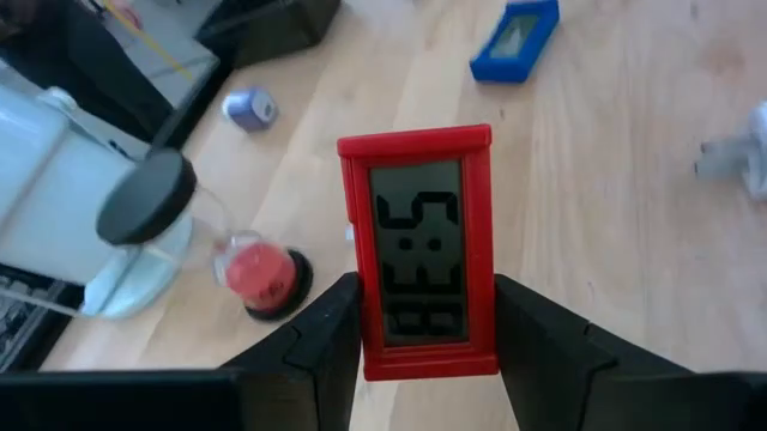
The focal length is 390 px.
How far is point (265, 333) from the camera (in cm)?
21.7
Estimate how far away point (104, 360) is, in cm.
26.6
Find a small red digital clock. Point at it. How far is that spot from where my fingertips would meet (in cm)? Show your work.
Where the fingertips would meet: pixel (422, 287), depth ≈ 11.0 cm
Small red digital clock: pixel (417, 249), depth ≈ 9.0 cm
Forward = object depth − fingertip depth = 9.0 − 11.0 = -2.0 cm
Right of the fingertips ≈ -0.3 cm
Down from the fingertips ≈ -1.2 cm
Total distance = √(forward² + right² + down²) = √((-2.0)² + (-0.3)² + (-1.2)²) = 2.4 cm
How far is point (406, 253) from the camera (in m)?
0.09
